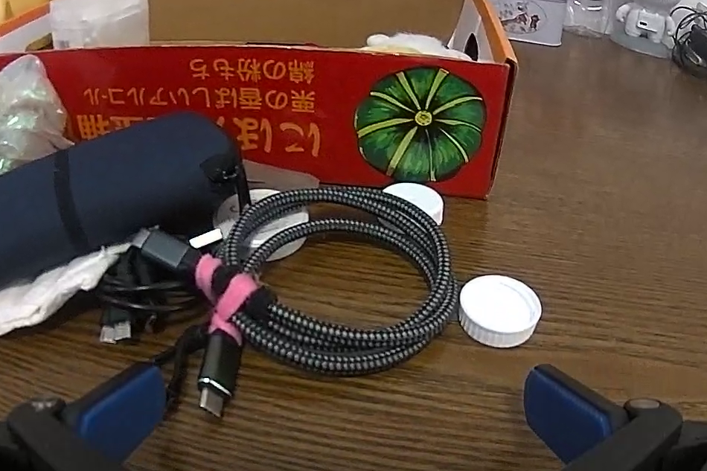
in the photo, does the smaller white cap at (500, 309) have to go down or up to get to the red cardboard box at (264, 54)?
up
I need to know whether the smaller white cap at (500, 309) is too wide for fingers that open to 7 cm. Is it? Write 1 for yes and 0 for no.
0
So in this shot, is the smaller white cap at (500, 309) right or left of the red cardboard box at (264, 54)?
right
